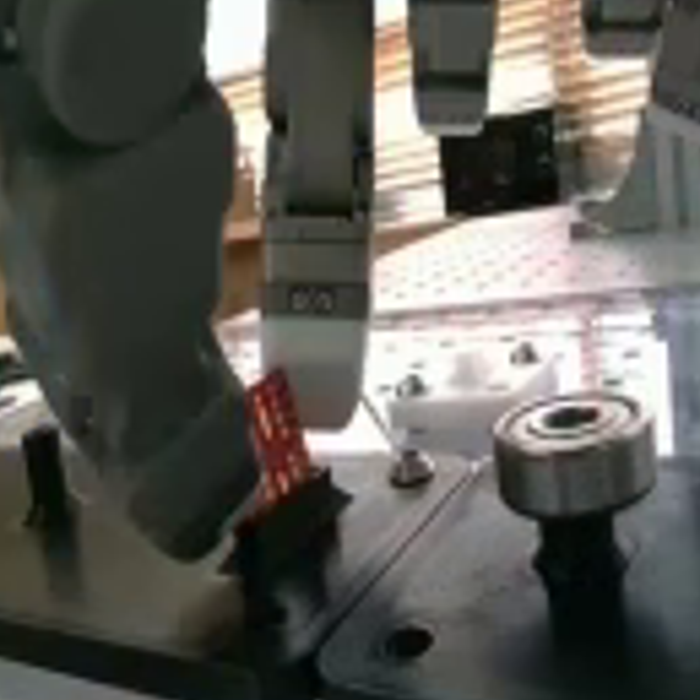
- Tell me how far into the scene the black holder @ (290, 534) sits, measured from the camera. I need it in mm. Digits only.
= 138
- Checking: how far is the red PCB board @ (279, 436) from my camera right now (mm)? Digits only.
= 146
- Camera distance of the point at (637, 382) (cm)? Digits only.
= 20.4
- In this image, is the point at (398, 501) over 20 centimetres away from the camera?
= nope
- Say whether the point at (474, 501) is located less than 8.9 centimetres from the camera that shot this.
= nope
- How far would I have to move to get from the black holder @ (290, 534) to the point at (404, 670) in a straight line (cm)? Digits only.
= 4.4
